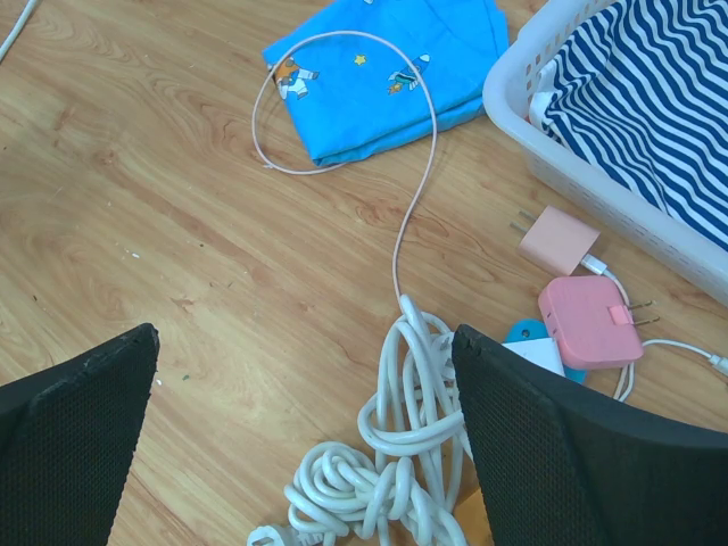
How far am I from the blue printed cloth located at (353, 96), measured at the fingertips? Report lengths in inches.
About 13.3 in.
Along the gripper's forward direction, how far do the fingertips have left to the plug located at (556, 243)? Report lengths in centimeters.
About 16.5 cm.
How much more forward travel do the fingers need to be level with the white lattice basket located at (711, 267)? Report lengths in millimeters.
About 89 mm.
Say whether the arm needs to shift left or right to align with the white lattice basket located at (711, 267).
Right.
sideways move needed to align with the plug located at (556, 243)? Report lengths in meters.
Right 0.176 m.
